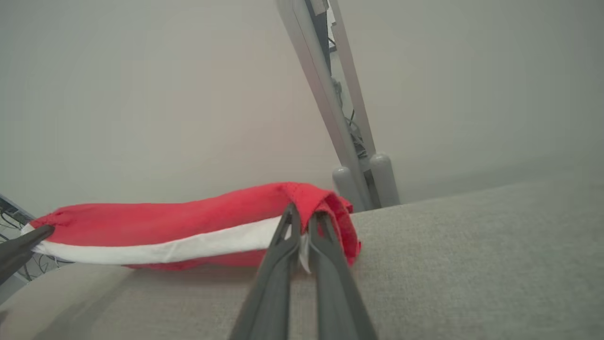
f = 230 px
> whats closer to the camera pixel (464, 229) or pixel (207, 110)
pixel (464, 229)
> Estimate the real-world distance between pixel (464, 229) and pixel (132, 44).
about 488 mm
> Looking at this photo, what's the depth of pixel (482, 259)?
about 161 mm
